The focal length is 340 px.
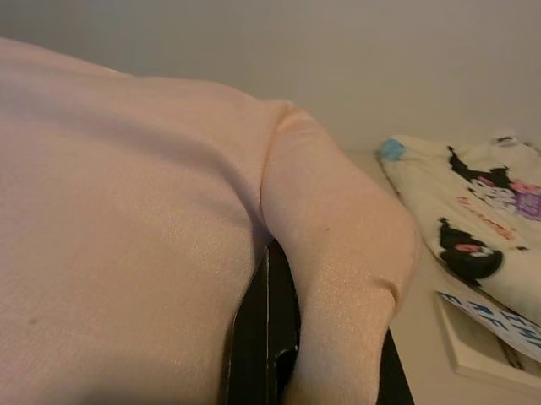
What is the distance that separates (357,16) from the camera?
823 mm

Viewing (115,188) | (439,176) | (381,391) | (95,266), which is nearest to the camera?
(381,391)

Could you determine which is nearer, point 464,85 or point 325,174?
point 325,174

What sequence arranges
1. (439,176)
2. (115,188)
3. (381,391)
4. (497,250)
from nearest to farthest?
(381,391), (115,188), (497,250), (439,176)

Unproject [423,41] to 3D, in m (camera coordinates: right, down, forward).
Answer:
(0.379, -0.383, 0.845)

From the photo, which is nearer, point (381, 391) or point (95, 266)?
point (381, 391)

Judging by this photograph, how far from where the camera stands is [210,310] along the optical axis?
7.9cm

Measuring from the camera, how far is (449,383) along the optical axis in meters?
0.467

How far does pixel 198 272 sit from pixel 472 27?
3.276ft

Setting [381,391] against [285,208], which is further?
[285,208]

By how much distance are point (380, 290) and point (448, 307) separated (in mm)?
582

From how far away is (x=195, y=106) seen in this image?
0.126 metres

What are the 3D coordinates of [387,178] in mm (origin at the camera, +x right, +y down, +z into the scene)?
(310, -47, 904)

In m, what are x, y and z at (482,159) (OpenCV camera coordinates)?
(0.592, -0.104, 0.951)

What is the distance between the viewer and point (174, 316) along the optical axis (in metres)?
0.075

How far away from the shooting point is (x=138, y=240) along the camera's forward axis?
0.288ft

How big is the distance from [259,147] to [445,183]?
841mm

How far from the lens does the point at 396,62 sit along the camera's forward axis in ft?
2.856

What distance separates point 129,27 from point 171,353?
37.04 inches

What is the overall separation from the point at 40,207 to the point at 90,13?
0.932 meters

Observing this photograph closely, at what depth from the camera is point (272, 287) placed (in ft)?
0.252

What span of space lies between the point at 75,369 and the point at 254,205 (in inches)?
2.43

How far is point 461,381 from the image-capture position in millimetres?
471
